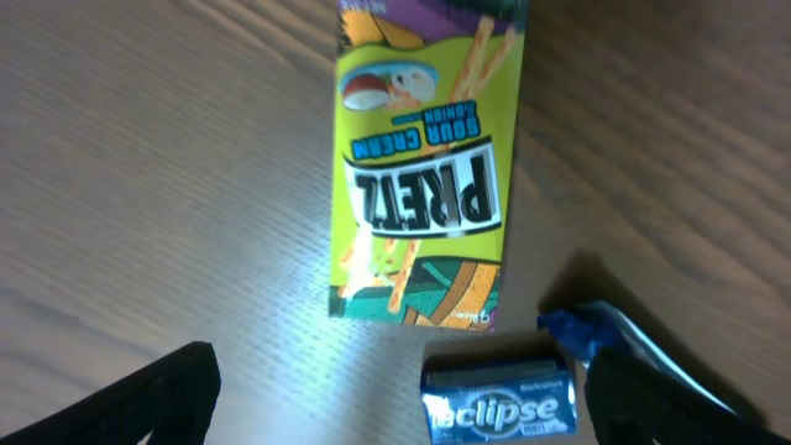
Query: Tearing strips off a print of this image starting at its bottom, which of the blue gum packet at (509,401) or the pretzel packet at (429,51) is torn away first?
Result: the blue gum packet
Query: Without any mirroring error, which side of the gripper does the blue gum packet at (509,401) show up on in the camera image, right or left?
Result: right
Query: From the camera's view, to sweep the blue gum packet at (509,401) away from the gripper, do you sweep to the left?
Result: no
